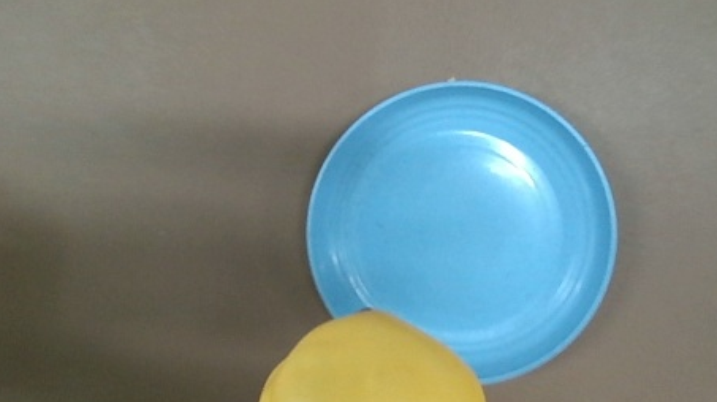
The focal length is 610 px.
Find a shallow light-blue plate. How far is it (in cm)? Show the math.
Position in the image: (461, 211)
Edge pixels: (327, 159), (607, 284)
Apparent span = sqrt((607 - 327)^2 + (284 - 159)^2) = 307 px
Physical span ≈ 19.4 cm
Distance = focal length * physical span / apparent span = 610 * 19.4 / 307 = 38.5 cm
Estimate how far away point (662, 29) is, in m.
0.376
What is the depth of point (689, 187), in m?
0.393
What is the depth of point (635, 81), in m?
0.384
